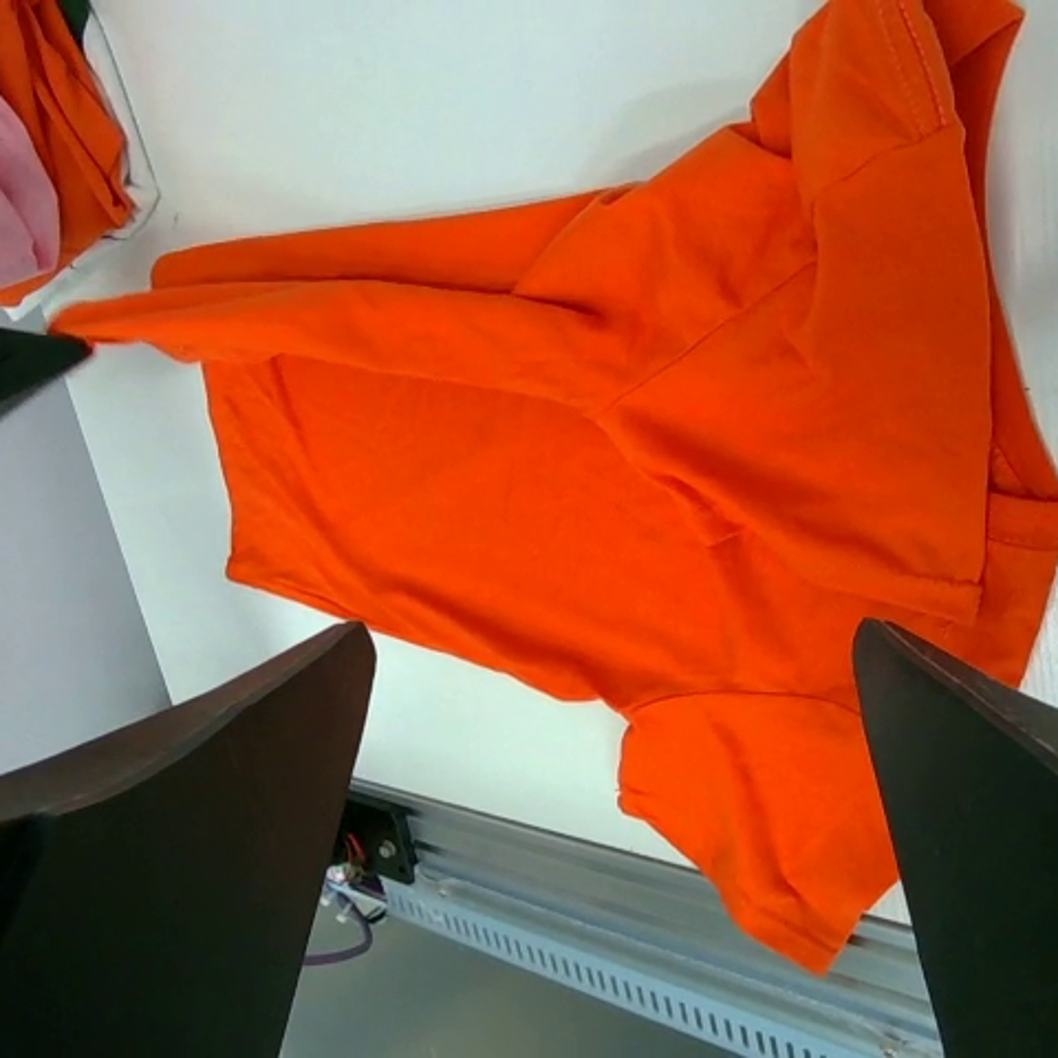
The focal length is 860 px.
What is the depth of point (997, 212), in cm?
32.1
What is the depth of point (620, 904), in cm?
56.0
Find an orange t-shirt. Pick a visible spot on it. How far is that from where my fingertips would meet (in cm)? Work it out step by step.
Where the fingertips would meet: at (609, 642), depth ≈ 14.9 cm
Orange t-shirt: at (638, 419), depth ≈ 40.9 cm
Forward = object depth - fingertip depth = 40.9 - 14.9 = 26.0 cm
Right of the fingertips ≈ 1.1 cm
Down from the fingertips ≈ -7.5 cm
Total distance = √(forward² + right² + down²) = √(26.0² + 1.1² + (-7.5)²) = 27.1 cm
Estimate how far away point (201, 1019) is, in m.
0.091
